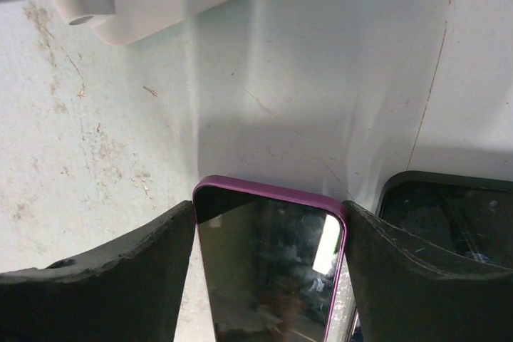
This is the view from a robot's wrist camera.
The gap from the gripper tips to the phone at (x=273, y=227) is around 1.2 cm.
